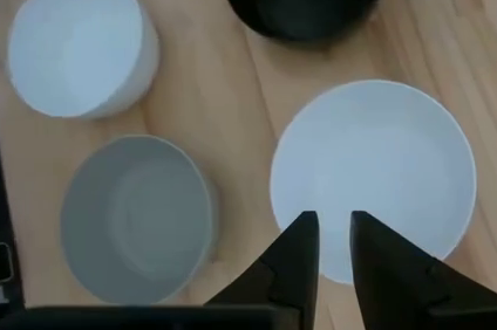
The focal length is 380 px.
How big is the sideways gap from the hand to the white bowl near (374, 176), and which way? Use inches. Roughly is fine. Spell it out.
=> Two inches right.
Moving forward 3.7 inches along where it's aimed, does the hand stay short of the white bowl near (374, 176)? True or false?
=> True.
